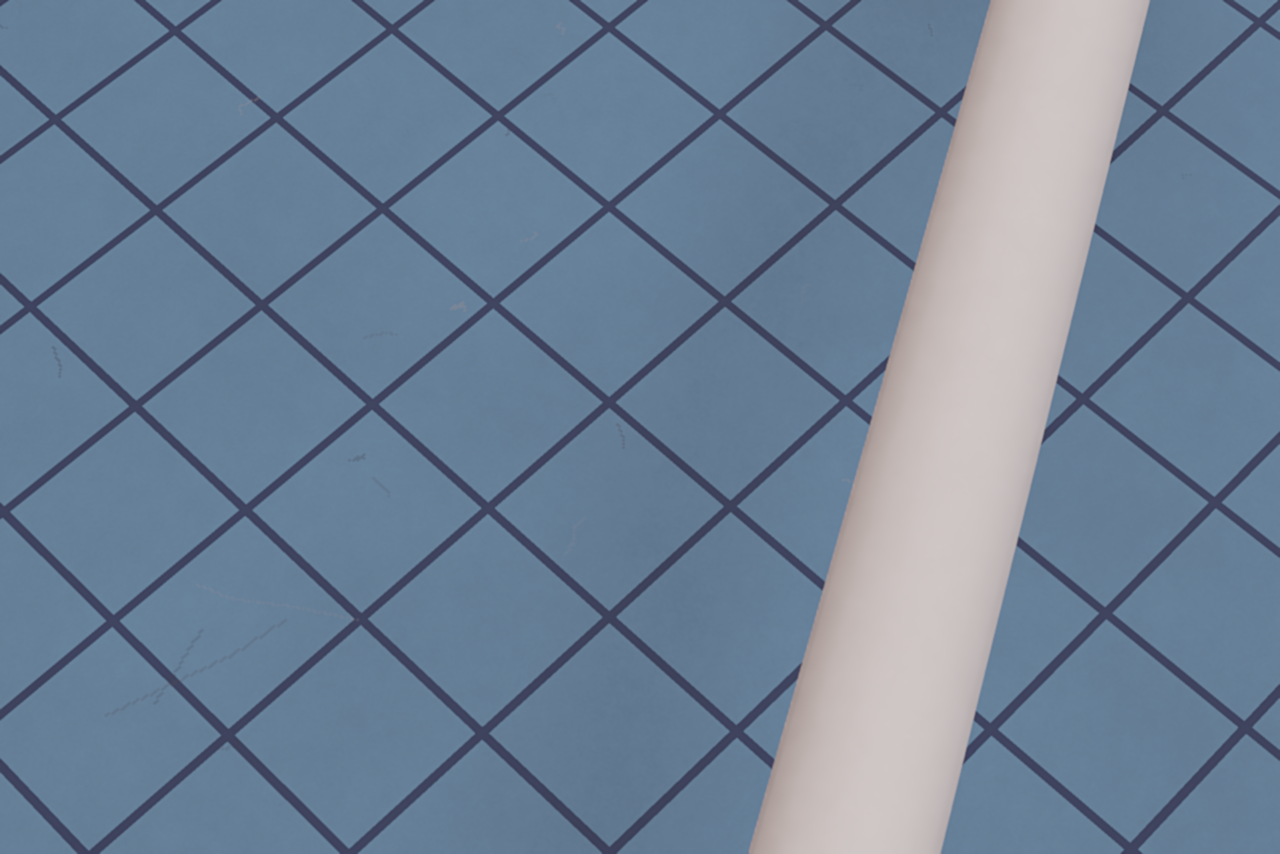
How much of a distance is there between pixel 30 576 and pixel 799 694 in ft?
0.906

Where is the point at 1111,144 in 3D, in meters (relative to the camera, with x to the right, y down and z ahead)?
(0.052, -0.031, 0.283)

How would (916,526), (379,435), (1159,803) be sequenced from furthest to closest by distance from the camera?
(379,435), (1159,803), (916,526)

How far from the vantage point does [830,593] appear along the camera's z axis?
25.3cm

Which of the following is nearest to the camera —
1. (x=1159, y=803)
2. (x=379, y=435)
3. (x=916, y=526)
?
(x=916, y=526)

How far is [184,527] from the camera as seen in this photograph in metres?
0.495

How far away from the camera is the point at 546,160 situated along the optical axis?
53.8 cm

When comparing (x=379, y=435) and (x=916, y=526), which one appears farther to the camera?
(x=379, y=435)

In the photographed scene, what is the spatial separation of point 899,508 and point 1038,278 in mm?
32

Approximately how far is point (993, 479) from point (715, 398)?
0.834 ft

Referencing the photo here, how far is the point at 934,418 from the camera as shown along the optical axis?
0.258m

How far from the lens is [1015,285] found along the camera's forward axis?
0.872 ft

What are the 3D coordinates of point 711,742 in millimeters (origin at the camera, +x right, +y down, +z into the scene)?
(13, 59, 473)

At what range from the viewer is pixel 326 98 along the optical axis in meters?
0.546

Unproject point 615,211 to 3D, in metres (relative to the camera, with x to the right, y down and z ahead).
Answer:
(-0.005, -0.045, 0.532)

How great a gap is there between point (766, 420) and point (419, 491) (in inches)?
2.76

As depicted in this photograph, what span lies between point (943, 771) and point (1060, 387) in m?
0.276

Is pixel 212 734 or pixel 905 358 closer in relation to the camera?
pixel 905 358

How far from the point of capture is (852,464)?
0.502m

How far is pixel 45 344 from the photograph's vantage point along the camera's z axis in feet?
1.693

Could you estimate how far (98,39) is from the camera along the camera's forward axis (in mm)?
555

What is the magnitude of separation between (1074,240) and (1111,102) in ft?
0.064

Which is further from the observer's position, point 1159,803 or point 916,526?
point 1159,803
